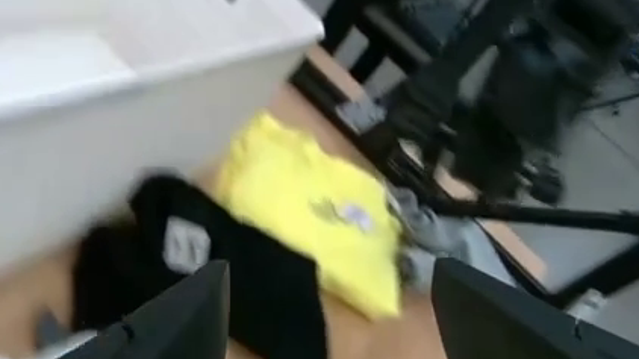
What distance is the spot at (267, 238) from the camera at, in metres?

0.481 m

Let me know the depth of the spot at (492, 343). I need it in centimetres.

8.2 cm

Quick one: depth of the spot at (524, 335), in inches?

2.9 in

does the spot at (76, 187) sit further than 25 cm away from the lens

Yes

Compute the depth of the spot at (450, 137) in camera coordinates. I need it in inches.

20.0 in

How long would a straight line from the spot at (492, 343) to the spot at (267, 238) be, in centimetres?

40.8 cm

